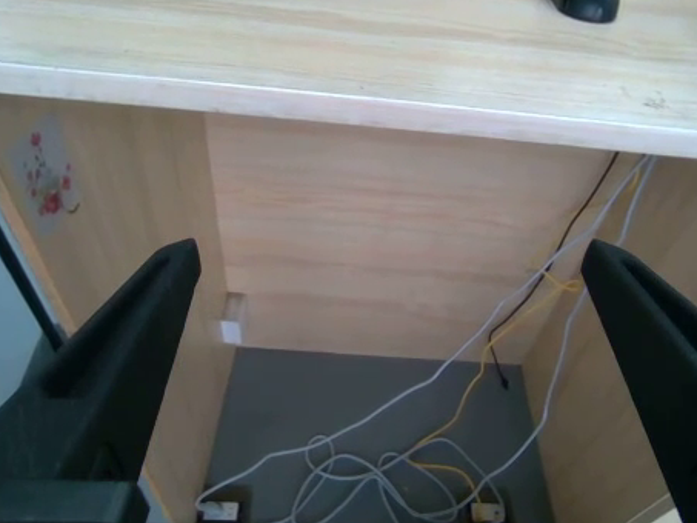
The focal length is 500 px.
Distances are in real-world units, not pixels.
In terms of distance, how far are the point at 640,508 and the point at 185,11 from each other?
3.087 ft

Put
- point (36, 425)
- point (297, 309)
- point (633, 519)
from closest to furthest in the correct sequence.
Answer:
point (36, 425)
point (633, 519)
point (297, 309)

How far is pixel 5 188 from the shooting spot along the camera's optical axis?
15.30 inches

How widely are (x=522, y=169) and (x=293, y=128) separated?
411 millimetres

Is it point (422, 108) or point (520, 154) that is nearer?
point (422, 108)

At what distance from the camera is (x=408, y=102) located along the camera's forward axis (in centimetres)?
30.4

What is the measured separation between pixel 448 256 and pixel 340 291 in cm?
25.0

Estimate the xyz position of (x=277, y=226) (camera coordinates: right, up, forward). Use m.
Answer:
(-0.137, 0.066, 1.025)

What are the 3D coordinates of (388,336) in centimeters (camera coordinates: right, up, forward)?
(10.0, -18.4, 125.4)

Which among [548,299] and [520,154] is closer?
[520,154]

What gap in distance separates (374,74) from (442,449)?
3.337ft

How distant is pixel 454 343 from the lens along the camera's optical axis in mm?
1274

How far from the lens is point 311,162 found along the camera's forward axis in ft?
3.022

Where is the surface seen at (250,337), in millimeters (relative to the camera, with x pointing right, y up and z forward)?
(-238, -188, 1267)

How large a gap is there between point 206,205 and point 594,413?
81.8cm

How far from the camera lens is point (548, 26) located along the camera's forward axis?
42.2cm

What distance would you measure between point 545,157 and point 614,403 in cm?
45.6

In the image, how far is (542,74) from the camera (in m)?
0.350

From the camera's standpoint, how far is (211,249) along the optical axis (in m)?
0.981

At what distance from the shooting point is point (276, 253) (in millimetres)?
1072

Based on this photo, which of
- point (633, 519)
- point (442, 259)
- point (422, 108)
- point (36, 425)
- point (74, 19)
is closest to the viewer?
point (36, 425)

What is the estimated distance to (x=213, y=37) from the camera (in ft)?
1.139
